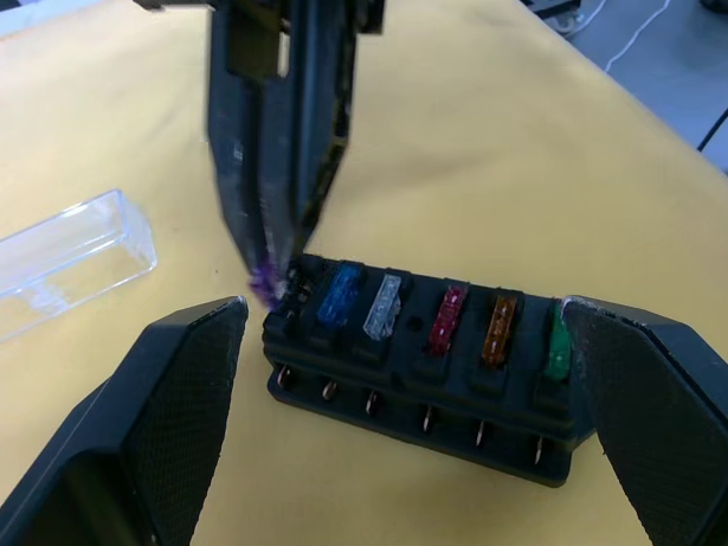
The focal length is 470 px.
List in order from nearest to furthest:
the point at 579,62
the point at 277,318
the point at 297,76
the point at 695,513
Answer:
the point at 695,513 → the point at 297,76 → the point at 277,318 → the point at 579,62

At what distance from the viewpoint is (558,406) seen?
112mm

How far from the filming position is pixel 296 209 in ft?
0.406

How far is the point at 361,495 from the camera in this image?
0.128 meters

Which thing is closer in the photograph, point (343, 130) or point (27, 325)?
point (343, 130)

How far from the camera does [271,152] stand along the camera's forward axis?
11.3 centimetres

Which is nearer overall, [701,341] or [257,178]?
[701,341]

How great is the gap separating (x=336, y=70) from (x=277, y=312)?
0.074 meters

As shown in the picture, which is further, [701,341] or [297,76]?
[297,76]

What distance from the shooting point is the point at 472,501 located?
4.90 inches

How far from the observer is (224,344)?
0.293 ft

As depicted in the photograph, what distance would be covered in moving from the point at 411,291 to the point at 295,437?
57 millimetres

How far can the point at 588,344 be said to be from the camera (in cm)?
9.3

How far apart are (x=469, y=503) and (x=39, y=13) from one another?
1.973 ft

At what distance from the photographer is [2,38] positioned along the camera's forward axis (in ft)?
1.458

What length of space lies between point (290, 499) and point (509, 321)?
0.078 m

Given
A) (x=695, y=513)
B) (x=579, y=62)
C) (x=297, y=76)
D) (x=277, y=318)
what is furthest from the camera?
(x=579, y=62)

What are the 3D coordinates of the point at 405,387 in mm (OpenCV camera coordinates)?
(12, 32, 132)

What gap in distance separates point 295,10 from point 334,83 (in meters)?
0.018

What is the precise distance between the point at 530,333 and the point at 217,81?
0.343 ft

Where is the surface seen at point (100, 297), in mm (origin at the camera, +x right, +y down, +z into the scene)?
(-111, 10, 195)

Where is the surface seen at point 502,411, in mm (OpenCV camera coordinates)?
(35, 35, 119)

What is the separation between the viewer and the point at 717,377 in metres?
0.065
